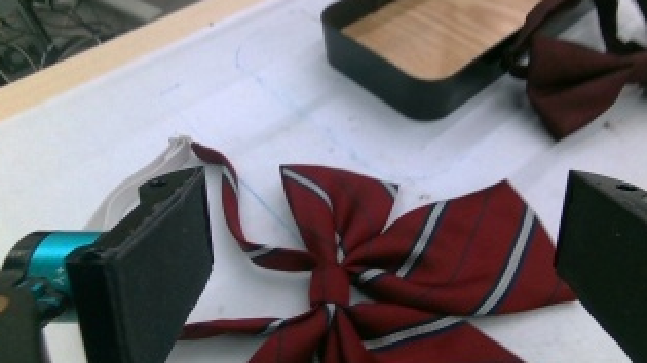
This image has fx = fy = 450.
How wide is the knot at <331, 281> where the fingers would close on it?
16 mm

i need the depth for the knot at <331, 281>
175 mm

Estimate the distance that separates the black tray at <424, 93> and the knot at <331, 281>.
114 mm

